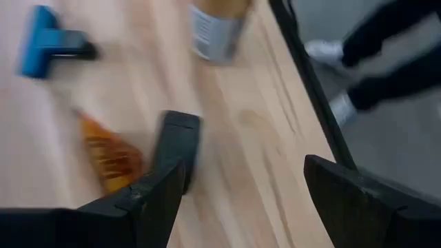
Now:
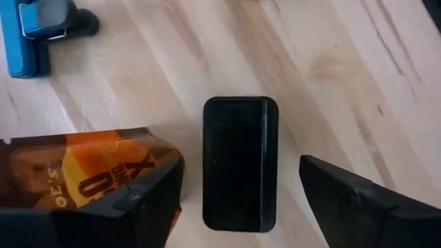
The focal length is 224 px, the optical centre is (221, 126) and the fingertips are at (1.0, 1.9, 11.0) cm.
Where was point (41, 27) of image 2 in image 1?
[58, 46]
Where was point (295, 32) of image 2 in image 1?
[232, 91]
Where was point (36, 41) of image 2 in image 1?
[46, 54]
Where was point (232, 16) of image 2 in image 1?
[193, 73]
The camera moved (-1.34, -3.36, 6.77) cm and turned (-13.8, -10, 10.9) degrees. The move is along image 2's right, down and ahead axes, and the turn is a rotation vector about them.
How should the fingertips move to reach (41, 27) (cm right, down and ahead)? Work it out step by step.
Same point in image 1: (58, 46)
Lens distortion: small
Without the rotation = (58, 46) rotated by (13.8, 10, -10.9) degrees = (83, 22)
Shift in x = 83 − 41 = 42 px
Pixels from centre = 83 − 221 = -138 px
Depth = (focal length × move right − pixels from centre × move ahead) ÷ shift = (224 × (-1.34) − (-138) × 6.77) ÷ 42 = (-300.16 − (-934.26)) ÷ 42 = 634.1 ÷ 42 = 15.1 cm
Right of the camera ≈ -12.3 cm
Down from the camera ≈ -6.8 cm
From the fingertips = (right, down, depth) − fingertips = (-12.3, -6.8, 15.1) − (1.0, 1.9, 11.0) = (-13.3, -8.7, 4.1) cm
Between the fingers? no
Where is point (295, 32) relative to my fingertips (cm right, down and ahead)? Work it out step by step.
Same point in image 1: (232, 91)
Lens distortion: small
Without the rotation = (232, 91) rotated by (13.8, 10, -10.9) degrees = (261, 25)
Shift in x = 261 − 295 = -34 px
Pixels from centre = 261 − 221 = 40 px
Depth = (focal length × move right − pixels from centre × move ahead) ÷ shift = (224 × (-1.34) − 40 × 6.77) ÷ (-34) = (-300.16 − 270.8) ÷ (-34) = -570.96 ÷ (-34) = 16.8 cm
Right of the camera = (x − centre x) × depth ÷ focal length = (295 − 221) × 16.8 ÷ 224 = 5.5 cm
Down from the camera = (y − centre y) × depth ÷ focal length = (32 − 126) × 16.8 ÷ 224 = -7.0 cm
From the fingertips = (right, down, depth) − fingertips = (5.5, -7.0, 16.8) − (1.0, 1.9, 11.0) = (4.5, -8.9, 5.8) cm
Between the fingers? no
